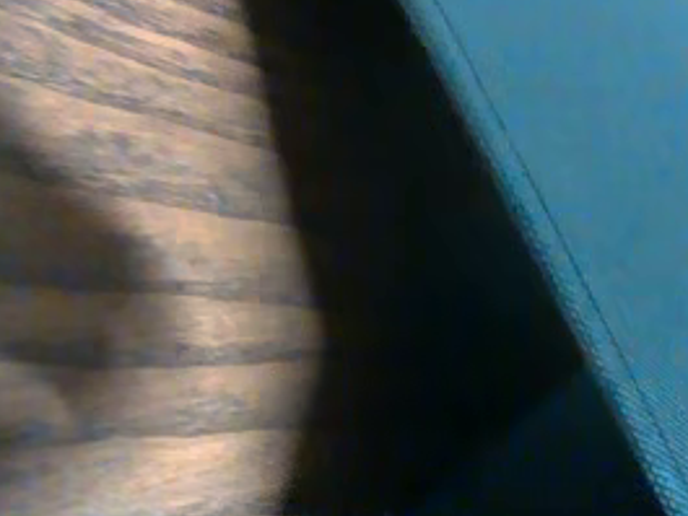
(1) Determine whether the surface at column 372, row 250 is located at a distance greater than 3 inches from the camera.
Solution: Yes
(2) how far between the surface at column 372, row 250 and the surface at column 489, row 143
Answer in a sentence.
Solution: The 3D distance between the surface at column 372, row 250 and the surface at column 489, row 143 comes to 2.6 inches.
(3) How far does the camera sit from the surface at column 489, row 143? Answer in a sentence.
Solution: The picture puts the surface at column 489, row 143 at a depth of 3.9 inches.
